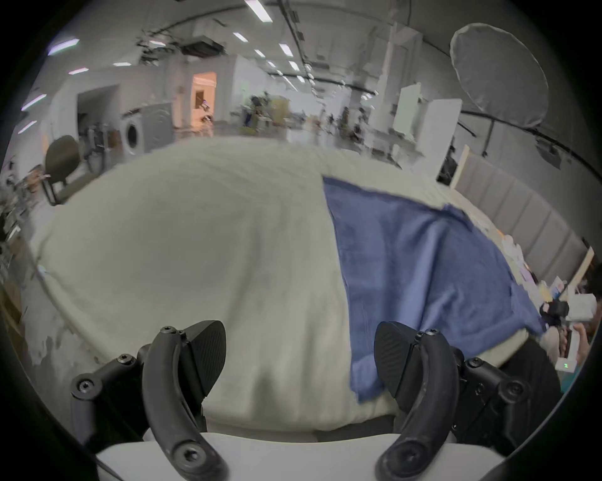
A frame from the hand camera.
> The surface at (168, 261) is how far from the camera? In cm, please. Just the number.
19.2
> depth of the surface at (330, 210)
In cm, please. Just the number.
33.6
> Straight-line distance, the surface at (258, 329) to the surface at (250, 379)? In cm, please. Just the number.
4.9
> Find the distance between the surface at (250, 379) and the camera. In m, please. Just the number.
0.117
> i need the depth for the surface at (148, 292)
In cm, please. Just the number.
15.4
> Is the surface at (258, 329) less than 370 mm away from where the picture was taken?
yes
